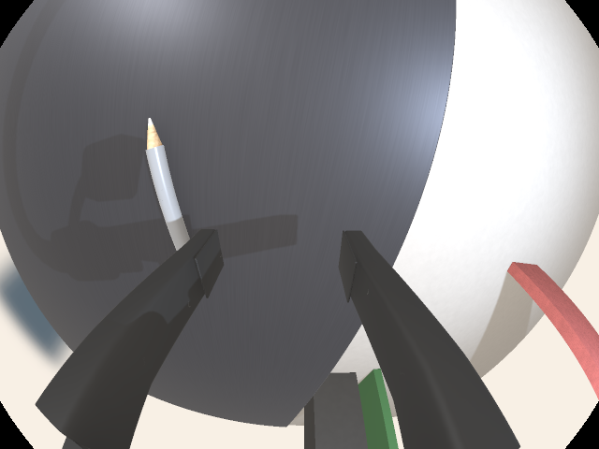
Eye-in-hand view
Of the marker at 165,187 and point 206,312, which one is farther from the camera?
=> Point 206,312
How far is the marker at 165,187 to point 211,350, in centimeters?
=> Approximately 21.1 cm
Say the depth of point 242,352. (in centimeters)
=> Approximately 22.1 cm
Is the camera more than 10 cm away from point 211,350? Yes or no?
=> Yes
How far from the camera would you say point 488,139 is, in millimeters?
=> Approximately 714 mm
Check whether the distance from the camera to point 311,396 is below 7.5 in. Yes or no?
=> No
